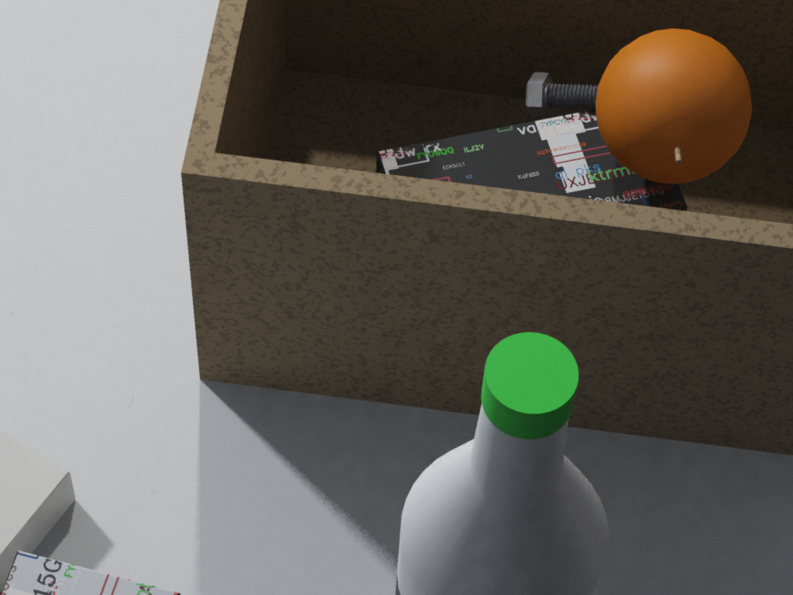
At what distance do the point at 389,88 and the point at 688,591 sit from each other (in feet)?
1.02

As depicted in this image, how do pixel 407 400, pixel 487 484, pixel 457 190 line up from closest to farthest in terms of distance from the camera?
pixel 487 484 → pixel 457 190 → pixel 407 400

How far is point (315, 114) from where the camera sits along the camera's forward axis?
110.8cm

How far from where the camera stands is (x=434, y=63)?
3.617ft

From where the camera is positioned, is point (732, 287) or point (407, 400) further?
point (407, 400)

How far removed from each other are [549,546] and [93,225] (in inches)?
15.88

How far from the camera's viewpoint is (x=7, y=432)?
100.8 centimetres

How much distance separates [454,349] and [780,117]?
244 millimetres

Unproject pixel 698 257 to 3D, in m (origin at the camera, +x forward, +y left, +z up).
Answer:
(0.886, -0.124, 0.016)

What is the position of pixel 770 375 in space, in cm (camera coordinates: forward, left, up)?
(95.7, -16.6, -3.5)

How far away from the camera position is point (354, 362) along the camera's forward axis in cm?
99.5

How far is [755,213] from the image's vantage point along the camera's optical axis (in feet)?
3.56

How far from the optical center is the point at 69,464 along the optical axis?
3.281 ft

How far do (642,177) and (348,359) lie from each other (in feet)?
0.53

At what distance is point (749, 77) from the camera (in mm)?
1080

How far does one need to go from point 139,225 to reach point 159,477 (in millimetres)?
141

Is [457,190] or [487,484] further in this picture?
[457,190]

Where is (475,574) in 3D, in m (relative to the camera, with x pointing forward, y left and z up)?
(0.752, -0.027, -0.097)

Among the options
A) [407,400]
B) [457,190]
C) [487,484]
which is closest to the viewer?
[487,484]

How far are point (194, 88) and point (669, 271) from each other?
326 millimetres

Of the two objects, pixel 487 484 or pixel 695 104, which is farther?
pixel 695 104

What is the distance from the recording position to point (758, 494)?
1.00m

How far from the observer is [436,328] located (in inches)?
37.77
